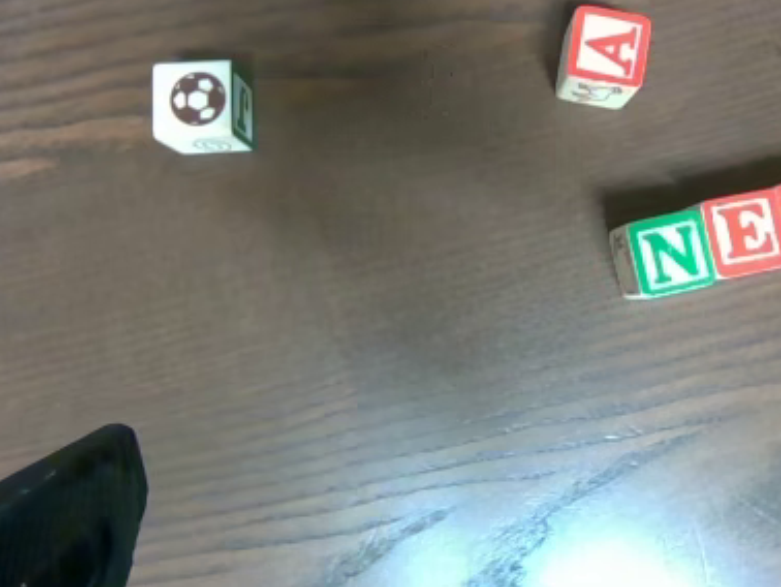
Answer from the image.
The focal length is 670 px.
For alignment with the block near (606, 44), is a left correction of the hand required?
No
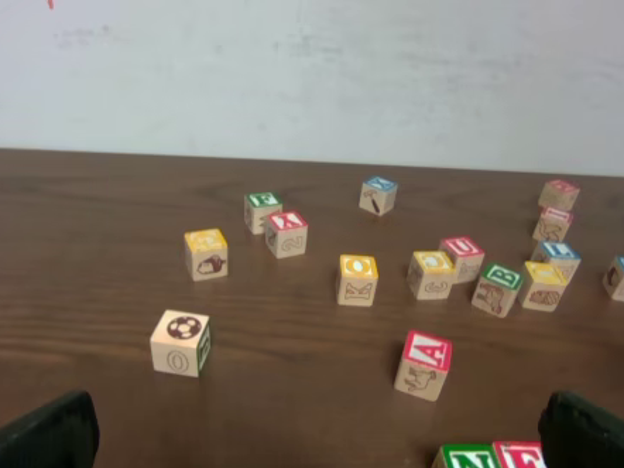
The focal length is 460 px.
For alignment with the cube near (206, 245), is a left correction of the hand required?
Yes
